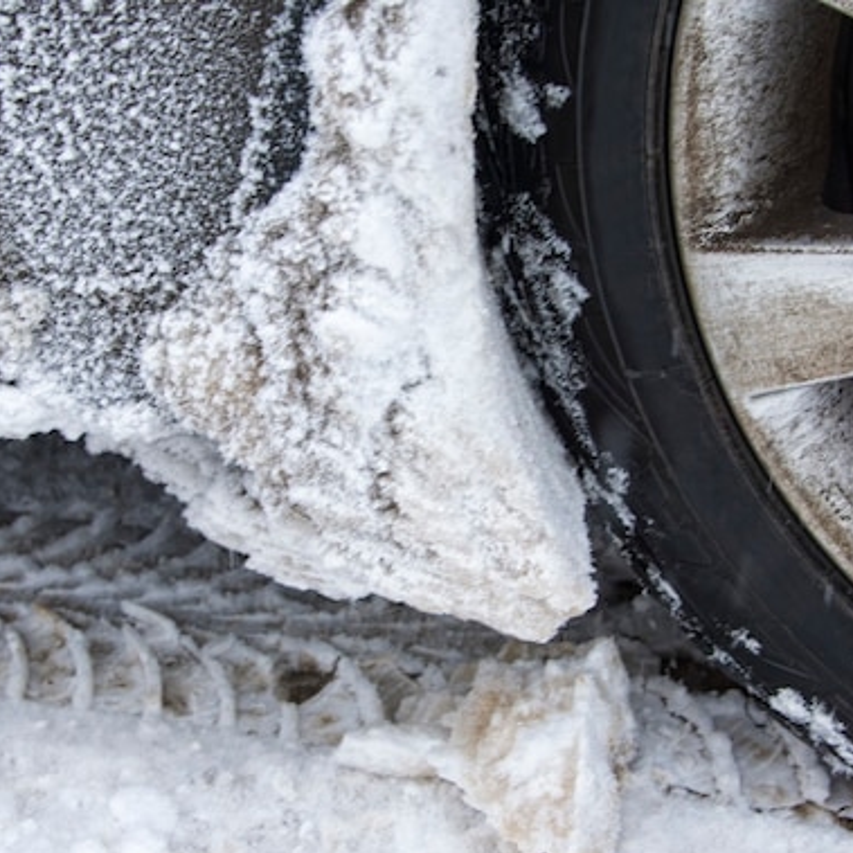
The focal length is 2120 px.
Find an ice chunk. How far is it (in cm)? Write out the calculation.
Pixel: (530, 752)
Endpoints: (340, 746), (631, 757)
Apparent span = √((631 - 340)² + (757 - 746)²) = 291 px
True span ≈ 12.0 cm
Depth = focal length × true span / apparent span = 2120 × 12.0 / 291 = 87.4 cm
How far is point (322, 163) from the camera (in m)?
0.761
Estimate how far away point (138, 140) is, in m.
0.770
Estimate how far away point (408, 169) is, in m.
0.751
